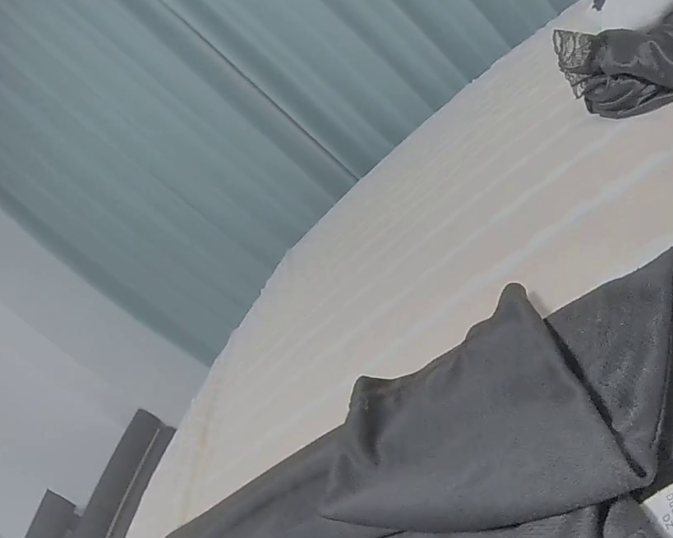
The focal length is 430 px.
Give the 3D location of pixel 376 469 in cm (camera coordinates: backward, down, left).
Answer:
(-22.0, 10.9, -1.7)

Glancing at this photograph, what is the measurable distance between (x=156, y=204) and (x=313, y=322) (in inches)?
73.09

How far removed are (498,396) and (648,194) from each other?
0.472 ft

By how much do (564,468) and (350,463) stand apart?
14.9cm

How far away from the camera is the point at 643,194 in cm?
19.8

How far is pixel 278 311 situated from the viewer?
36.10 inches

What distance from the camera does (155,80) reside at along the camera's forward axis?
1.87 meters

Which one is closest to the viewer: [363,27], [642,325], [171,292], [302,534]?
[642,325]

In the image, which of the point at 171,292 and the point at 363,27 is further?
the point at 171,292

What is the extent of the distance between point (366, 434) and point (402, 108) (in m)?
1.62

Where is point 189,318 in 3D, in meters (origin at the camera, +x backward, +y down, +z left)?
(-2.586, 0.263, 0.869)

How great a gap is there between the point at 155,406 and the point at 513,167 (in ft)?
8.40

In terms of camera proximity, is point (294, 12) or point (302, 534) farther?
point (294, 12)

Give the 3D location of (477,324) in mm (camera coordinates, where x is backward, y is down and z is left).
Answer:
(-235, 31, -79)

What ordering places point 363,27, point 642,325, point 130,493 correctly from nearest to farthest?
point 642,325, point 363,27, point 130,493

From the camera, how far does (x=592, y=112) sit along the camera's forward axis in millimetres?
333

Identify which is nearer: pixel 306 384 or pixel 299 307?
pixel 306 384

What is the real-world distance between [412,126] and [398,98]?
0.393ft

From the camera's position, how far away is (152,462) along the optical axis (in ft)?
7.20

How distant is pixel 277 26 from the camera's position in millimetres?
1645

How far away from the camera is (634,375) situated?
0.12 meters

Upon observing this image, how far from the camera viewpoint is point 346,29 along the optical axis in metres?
1.58

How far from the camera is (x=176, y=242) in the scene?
229.7 centimetres
